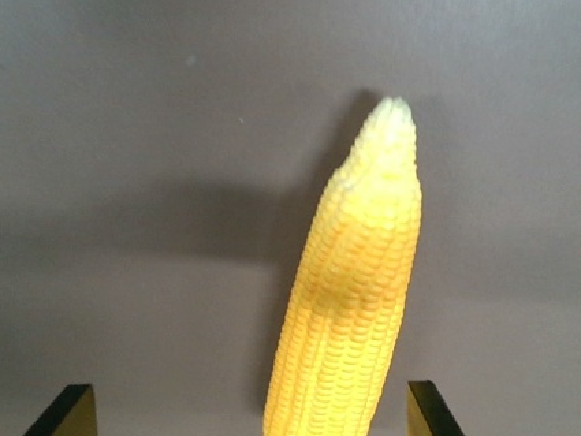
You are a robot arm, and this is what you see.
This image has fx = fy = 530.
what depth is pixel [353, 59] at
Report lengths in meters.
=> Around 0.20 m.
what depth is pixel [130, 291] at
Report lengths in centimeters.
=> Depth: 26 cm.
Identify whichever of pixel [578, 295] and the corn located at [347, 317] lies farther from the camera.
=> Farther: pixel [578, 295]
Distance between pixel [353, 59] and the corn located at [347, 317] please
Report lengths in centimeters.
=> roughly 10 cm
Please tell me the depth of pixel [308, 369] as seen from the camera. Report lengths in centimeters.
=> Looks like 22 cm.
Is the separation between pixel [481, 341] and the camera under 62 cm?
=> Yes
